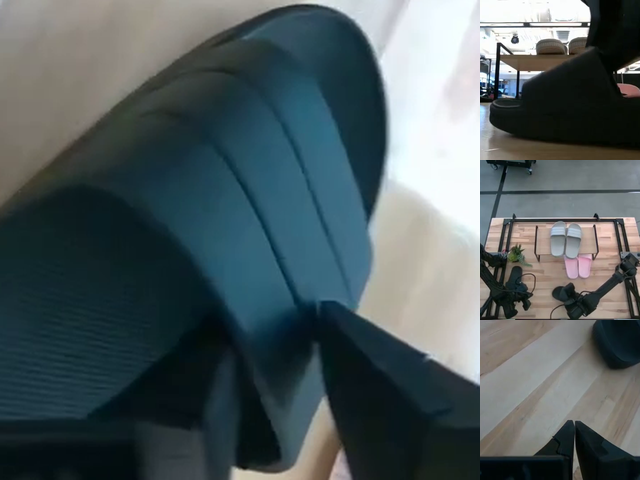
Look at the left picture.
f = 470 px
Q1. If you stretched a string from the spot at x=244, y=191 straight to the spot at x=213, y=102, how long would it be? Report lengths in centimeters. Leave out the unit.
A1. 2.0

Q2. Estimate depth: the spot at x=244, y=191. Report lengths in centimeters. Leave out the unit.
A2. 9.0

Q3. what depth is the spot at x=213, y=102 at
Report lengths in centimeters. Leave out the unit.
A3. 9.4

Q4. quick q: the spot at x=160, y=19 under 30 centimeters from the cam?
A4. yes

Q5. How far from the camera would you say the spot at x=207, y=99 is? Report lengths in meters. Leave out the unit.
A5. 0.095

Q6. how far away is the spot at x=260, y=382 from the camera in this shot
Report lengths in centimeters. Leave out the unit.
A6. 9.0

